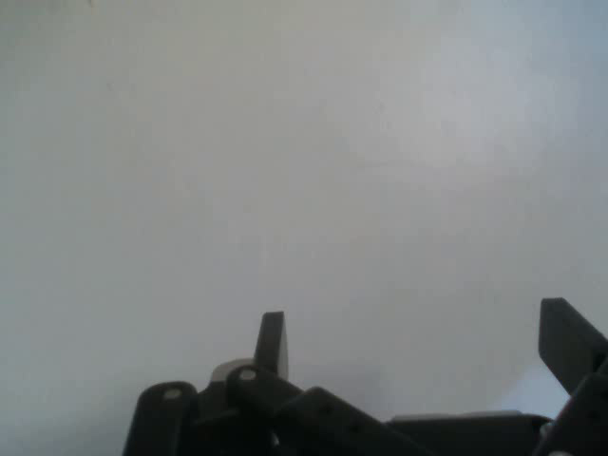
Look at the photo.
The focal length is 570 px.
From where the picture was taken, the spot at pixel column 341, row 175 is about 31.7 cm away.
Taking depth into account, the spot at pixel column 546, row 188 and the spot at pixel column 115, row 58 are 24.7 cm apart.
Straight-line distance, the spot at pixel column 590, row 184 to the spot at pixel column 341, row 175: 14.0 cm.
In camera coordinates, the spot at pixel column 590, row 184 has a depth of 32.5 cm.
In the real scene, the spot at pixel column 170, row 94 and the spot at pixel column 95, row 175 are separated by 5.9 cm, point to point.
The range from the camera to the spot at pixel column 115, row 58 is 31.3 cm.
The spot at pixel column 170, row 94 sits 31.4 cm from the camera.
